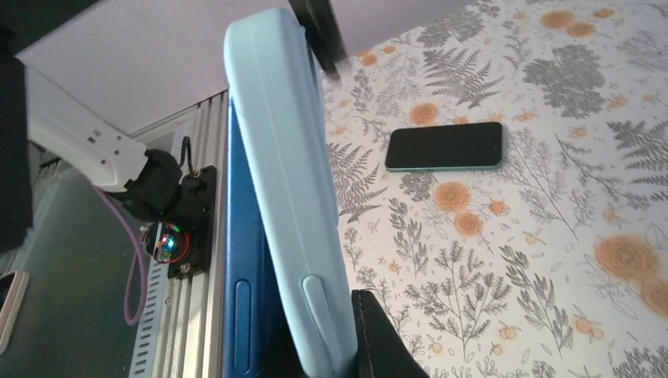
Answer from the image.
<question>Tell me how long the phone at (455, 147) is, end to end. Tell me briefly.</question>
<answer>It comes to about 145 mm.</answer>
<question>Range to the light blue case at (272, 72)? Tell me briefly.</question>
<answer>53 mm, roughly.</answer>
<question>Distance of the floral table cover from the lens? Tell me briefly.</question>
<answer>351 mm, roughly.</answer>
